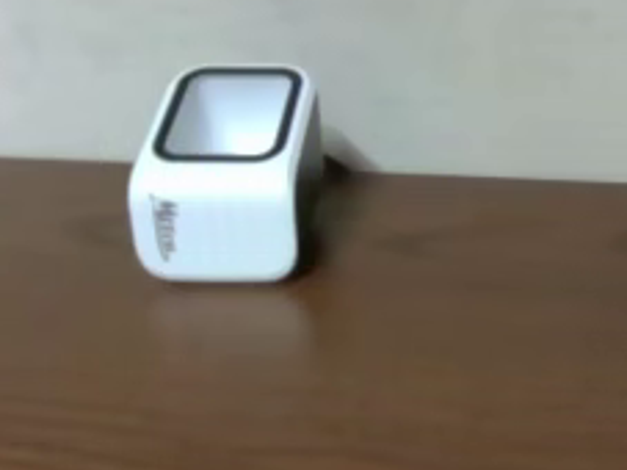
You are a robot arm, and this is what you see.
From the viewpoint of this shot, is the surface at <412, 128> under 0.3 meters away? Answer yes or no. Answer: No.
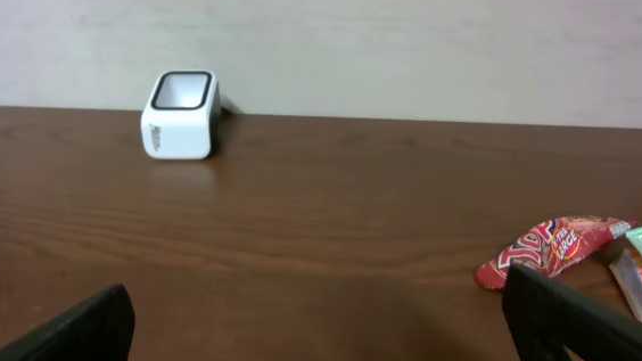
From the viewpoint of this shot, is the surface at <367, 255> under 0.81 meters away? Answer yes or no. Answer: Yes.
